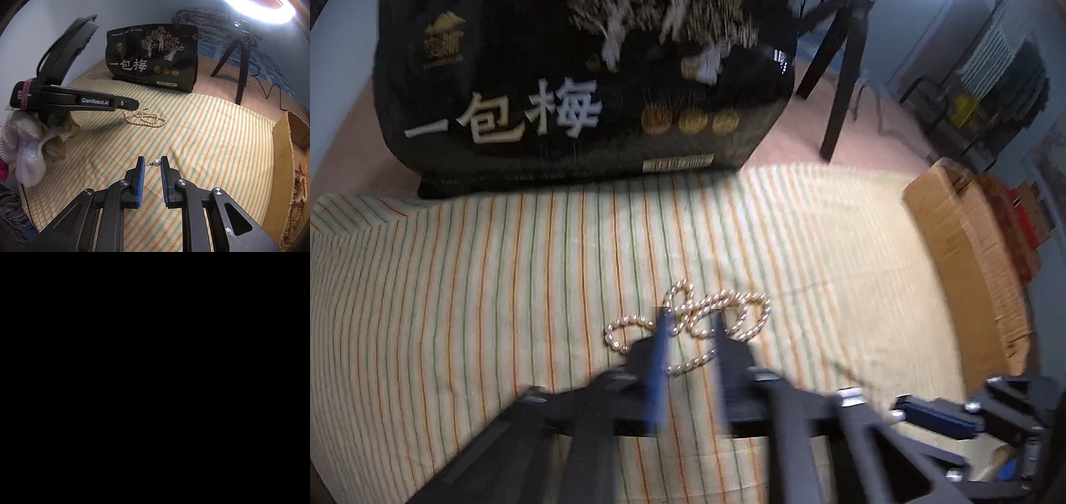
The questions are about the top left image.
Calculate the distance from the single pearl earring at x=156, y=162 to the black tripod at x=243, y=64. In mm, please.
269 mm.
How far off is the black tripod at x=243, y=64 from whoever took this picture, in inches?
6.9 in.
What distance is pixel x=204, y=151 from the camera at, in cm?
16.5 cm.
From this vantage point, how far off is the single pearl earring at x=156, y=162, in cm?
12.5 cm.
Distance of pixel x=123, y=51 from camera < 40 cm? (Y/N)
Y.
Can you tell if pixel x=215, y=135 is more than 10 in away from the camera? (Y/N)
N.
